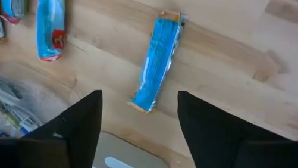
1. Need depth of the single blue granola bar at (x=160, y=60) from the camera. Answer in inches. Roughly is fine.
9 inches.
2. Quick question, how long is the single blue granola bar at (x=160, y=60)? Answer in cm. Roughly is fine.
13 centimetres.
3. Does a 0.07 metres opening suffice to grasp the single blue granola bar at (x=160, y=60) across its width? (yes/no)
Yes.
